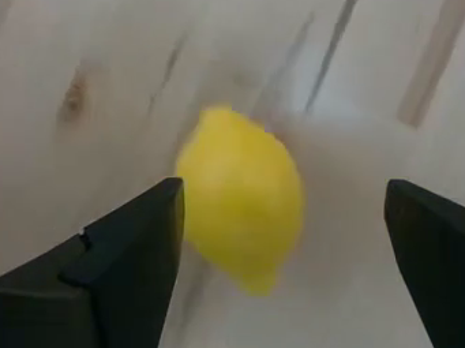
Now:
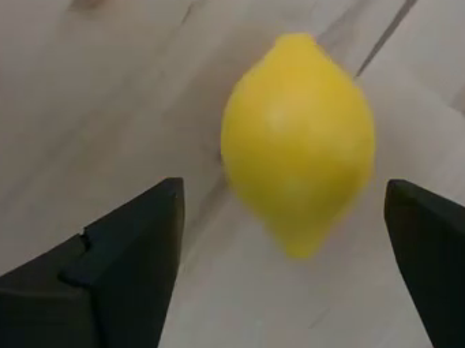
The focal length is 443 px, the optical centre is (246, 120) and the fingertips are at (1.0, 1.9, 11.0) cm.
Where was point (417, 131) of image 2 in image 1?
[373, 149]
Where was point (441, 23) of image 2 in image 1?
[366, 53]
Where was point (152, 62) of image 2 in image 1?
[129, 151]
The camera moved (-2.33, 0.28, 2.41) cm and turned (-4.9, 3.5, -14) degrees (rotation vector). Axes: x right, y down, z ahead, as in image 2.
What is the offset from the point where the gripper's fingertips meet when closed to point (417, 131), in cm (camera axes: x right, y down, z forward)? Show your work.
Same point in image 1: (373, 149)
Lens distortion: small
Corrected for the turn = (373, 149) rotated by (4.9, -3.5, 14) degrees = (338, 137)
Disparity in x = 338 − 417 = -79 px
Pixels from centre = 338 − 246 = 92 px
Depth = (focal length × move right − pixels from centre × move ahead) ÷ disparity = (443 × (-2.33) − 92 × 2.41) ÷ (-79) = (-1032.19 − 221.72) ÷ (-79) = -1253.91 ÷ (-79) = 15.9 cm
Right of the camera = (x − centre x) × depth ÷ focal length = (417 − 246) × 15.9 ÷ 443 = 6.1 cm
Down from the camera = (y − centre y) × depth ÷ focal length = (131 − 120) × 15.9 ÷ 443 = 0.4 cm
Offset = (right, down, depth) − fingertips = (6.1, 0.4, 15.9) − (1.0, 1.9, 11.0) = (5.1, -1.5, 4.9) cm
Between the fingers? no
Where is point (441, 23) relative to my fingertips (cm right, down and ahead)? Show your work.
Same point in image 1: (366, 53)
Lens distortion: small
Corrected for the turn = (366, 53) rotated by (4.9, -3.5, 14) degrees = (356, 43)
Disparity in x = 356 − 441 = -85 px
Pixels from centre = 356 − 246 = 110 px
Depth = (focal length × move right − pixels from centre × move ahead) ÷ disparity = (443 × (-2.33) − 110 × 2.41) ÷ (-85) = (-1032.19 − 265.1) ÷ (-85) = -1297.29 ÷ (-85) = 15.3 cm
Right of the camera = (x − centre x) × depth ÷ focal length = (441 − 246) × 15.3 ÷ 443 = 6.7 cm
Down from the camera = (y − centre y) × depth ÷ focal length = (23 − 120) × 15.3 ÷ 443 = -3.4 cm
Offset = (right, down, depth) − fingertips = (6.7, -3.4, 15.3) − (1.0, 1.9, 11.0) = (5.7, -5.3, 4.3) cm
Between the fingers? no
